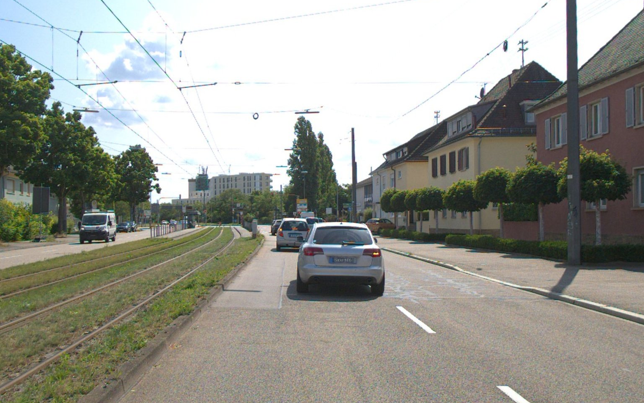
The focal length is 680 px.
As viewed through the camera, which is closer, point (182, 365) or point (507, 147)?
point (182, 365)

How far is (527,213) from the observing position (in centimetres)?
3578

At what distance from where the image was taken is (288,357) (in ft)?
24.8

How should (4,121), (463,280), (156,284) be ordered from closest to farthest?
1. (156,284)
2. (463,280)
3. (4,121)

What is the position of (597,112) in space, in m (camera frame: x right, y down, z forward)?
(11.70, -3.60, 29.16)

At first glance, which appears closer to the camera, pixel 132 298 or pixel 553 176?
pixel 132 298

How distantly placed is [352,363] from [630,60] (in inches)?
942

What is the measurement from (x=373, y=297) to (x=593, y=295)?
4.32m

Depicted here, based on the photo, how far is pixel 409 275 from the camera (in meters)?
19.1

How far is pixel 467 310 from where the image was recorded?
1171cm

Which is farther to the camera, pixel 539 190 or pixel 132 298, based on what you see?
pixel 539 190

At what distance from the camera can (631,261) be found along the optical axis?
22162mm

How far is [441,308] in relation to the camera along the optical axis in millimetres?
12051

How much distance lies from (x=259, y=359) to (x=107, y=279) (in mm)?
10767

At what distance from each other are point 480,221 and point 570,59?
23.5 metres

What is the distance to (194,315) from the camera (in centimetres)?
995

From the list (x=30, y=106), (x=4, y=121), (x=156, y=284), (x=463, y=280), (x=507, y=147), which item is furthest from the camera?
(x=507, y=147)

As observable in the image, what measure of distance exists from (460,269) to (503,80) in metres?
35.1

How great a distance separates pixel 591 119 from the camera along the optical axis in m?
29.3

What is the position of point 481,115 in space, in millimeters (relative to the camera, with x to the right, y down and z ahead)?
(11355, -5815, 48601)

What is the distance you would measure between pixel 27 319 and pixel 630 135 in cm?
2289

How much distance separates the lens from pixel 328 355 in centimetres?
762

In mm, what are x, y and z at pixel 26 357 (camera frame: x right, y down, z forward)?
(-3327, 1669, 7523)
